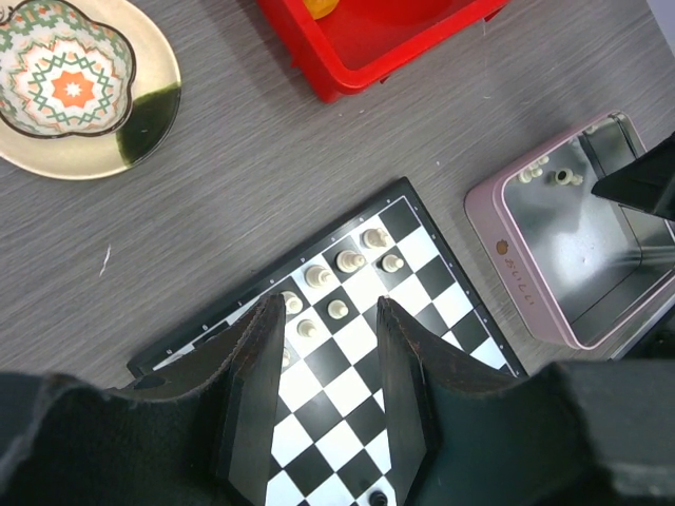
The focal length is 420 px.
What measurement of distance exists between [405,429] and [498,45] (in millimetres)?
465

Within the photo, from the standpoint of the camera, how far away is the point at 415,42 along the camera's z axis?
31.9 cm

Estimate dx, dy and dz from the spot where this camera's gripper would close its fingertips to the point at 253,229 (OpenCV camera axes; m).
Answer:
(-0.069, -0.040, 0.205)

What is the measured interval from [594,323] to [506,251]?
0.439 ft

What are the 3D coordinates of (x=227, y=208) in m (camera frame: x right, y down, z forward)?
(-0.094, -0.040, 0.349)

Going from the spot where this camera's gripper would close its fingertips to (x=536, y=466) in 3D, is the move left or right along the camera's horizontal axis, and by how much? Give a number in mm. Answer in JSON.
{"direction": "right", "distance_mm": 23}

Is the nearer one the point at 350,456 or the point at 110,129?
the point at 110,129

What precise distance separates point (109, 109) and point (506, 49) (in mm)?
396

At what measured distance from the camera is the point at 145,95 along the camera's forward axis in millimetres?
328

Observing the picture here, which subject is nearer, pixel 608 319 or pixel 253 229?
pixel 253 229

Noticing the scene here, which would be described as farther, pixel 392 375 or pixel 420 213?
pixel 420 213

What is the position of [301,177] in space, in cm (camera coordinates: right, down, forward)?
(-3.3, -6.9, 36.9)

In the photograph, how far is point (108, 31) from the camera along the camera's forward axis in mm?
292

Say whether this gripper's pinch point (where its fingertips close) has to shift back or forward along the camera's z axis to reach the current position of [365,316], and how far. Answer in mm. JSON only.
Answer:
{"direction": "forward", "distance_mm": 212}

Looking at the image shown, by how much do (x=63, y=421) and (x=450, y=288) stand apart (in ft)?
1.238

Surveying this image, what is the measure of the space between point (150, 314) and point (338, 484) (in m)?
0.210

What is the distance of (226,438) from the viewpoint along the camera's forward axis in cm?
6.8

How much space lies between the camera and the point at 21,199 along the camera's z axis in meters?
0.306

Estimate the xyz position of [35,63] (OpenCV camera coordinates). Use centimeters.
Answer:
(-22.2, -14.0, 30.0)

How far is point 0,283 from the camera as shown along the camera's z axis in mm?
300

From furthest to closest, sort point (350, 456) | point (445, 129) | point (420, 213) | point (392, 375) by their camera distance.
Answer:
point (445, 129), point (420, 213), point (350, 456), point (392, 375)

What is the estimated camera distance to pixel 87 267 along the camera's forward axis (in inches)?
12.45

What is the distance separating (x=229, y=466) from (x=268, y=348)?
0.041 m

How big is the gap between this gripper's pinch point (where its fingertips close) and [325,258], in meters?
0.206

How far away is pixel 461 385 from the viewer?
70 millimetres

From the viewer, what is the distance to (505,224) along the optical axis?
0.372 m

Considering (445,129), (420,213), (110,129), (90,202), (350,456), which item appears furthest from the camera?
(445,129)
